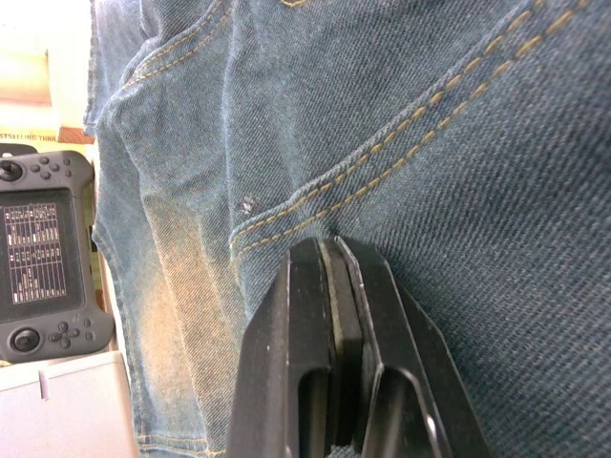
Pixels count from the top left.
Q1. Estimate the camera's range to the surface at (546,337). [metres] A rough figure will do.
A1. 0.07 m

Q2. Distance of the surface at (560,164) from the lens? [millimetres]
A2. 61 mm

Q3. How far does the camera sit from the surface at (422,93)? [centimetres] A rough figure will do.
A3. 8 cm

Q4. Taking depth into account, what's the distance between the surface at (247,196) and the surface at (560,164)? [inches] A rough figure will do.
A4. 3 in

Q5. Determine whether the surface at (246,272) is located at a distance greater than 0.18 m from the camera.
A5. no

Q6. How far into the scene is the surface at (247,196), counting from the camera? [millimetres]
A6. 115 mm

